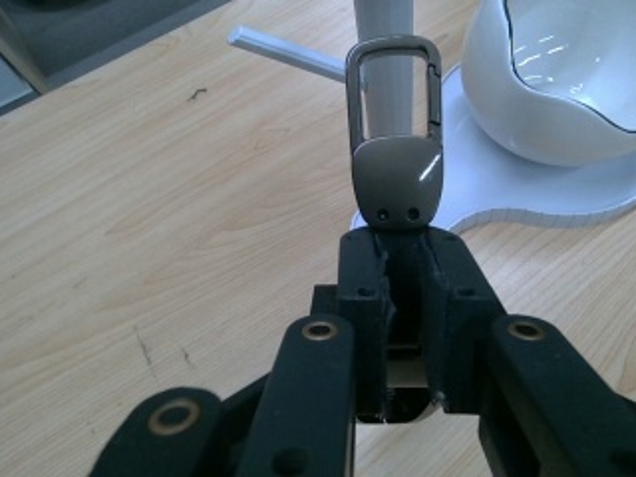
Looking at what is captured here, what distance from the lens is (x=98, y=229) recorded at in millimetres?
323

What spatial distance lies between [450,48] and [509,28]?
15.5 centimetres

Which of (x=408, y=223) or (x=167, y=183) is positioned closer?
(x=408, y=223)

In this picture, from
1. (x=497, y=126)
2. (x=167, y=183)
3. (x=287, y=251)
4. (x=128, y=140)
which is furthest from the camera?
(x=128, y=140)

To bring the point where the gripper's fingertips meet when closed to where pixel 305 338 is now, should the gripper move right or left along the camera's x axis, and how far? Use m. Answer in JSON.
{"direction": "left", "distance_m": 0.022}

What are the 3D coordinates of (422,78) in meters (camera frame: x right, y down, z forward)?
(0.028, -0.042, 0.111)

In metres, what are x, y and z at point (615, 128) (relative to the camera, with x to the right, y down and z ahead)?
(0.154, -0.057, 0.209)

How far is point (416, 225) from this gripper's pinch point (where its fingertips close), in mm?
12

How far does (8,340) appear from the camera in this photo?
29.0cm

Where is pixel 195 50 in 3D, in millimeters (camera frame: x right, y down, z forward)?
(-112, -174, 407)

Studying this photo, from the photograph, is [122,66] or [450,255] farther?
[122,66]

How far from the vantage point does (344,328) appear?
0.07 m

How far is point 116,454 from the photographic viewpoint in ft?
0.18

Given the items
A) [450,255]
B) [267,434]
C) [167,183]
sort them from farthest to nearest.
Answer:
[167,183] > [450,255] > [267,434]

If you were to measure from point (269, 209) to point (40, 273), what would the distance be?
0.16 meters

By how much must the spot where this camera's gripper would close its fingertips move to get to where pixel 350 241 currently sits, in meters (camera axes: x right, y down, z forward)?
(-0.011, -0.006, 0.000)

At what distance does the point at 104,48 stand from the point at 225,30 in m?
1.16

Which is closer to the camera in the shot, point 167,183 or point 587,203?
point 587,203

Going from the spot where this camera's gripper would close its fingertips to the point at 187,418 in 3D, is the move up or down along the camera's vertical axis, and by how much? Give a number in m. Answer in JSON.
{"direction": "down", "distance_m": 0.018}

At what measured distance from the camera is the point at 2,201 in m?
0.35

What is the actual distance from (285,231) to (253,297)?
0.05 meters

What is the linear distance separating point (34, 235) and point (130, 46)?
3.966 ft

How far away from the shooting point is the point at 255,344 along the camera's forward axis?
26.3 centimetres

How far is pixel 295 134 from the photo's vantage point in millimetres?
340

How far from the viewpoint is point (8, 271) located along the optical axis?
1.039 feet

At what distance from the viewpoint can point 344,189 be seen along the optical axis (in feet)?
1.01

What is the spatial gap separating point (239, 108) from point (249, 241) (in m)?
0.13
